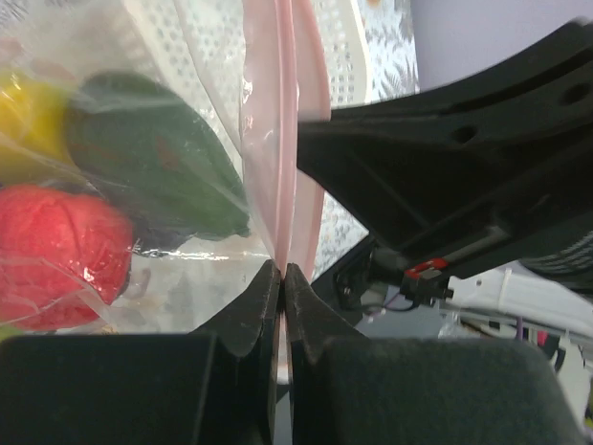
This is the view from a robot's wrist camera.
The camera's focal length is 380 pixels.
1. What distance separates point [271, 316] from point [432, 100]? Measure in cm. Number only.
10.8
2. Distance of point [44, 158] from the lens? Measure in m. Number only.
0.154
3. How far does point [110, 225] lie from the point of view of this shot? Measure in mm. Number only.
162
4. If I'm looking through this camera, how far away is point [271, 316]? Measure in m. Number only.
0.090
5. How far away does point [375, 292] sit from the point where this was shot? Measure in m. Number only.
0.649
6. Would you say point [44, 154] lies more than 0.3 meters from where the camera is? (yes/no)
no
